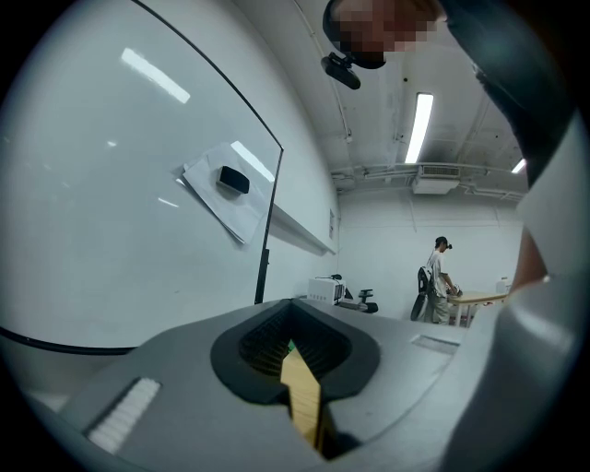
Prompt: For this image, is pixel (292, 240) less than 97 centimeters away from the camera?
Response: No

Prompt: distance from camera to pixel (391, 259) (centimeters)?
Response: That's 265.6 centimeters.

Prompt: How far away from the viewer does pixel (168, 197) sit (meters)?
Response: Estimated at 0.256 meters.

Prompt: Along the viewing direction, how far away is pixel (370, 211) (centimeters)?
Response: It's about 310.8 centimeters away.

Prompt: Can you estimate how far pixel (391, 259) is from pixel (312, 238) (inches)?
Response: Roughly 82.8 inches.

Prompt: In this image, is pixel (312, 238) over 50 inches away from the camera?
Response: Yes

